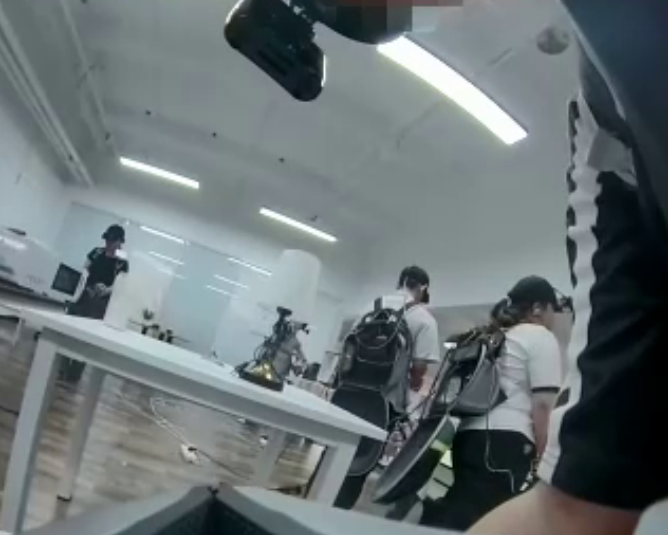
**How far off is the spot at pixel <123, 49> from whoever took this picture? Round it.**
297cm

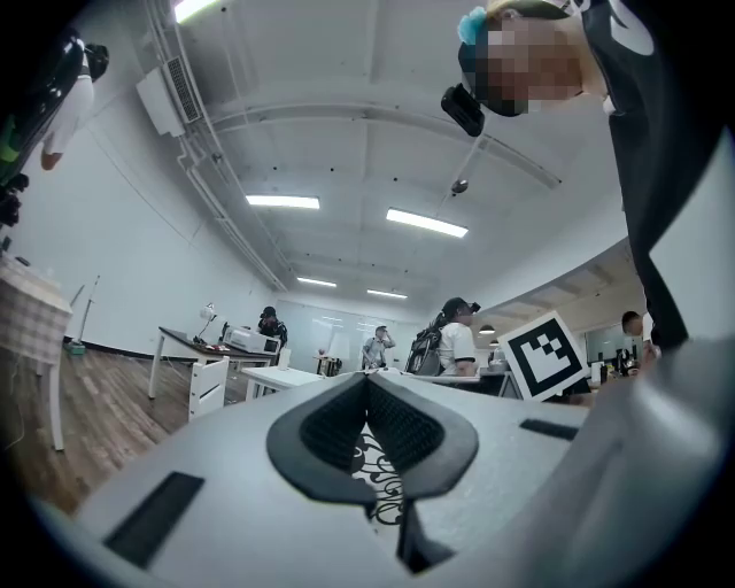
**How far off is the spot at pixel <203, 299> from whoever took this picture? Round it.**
279cm

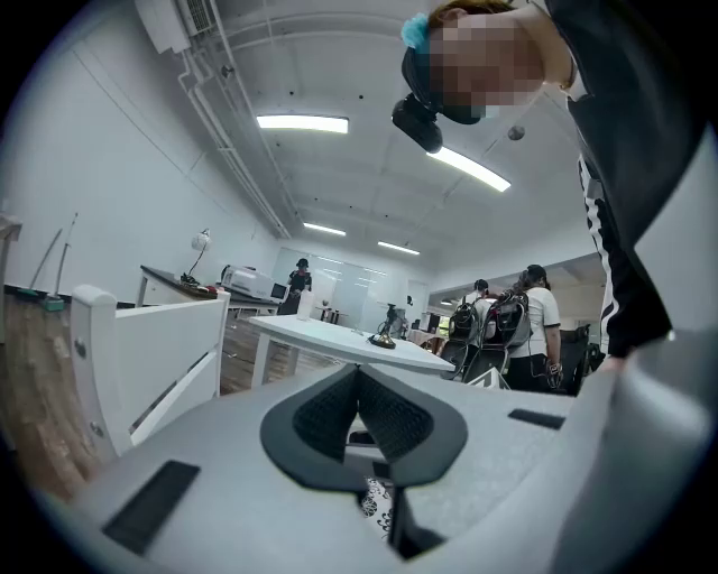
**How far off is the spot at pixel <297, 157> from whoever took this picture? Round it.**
309cm

